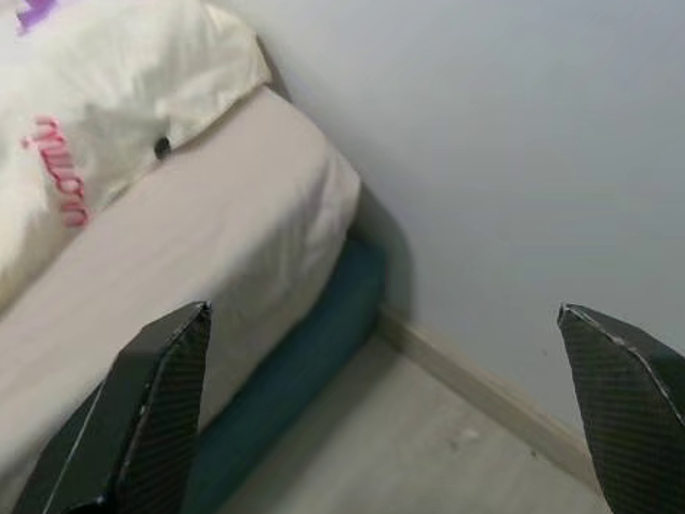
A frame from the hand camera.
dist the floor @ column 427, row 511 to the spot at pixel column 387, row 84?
Around 53.4 cm
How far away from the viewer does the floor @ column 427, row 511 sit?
Around 76.2 cm
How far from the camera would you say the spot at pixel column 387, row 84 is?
Around 54.8 cm
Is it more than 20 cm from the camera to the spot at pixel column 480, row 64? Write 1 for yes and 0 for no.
1
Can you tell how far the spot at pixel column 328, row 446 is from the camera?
Around 79.7 cm
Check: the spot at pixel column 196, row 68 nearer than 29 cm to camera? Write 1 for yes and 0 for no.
0
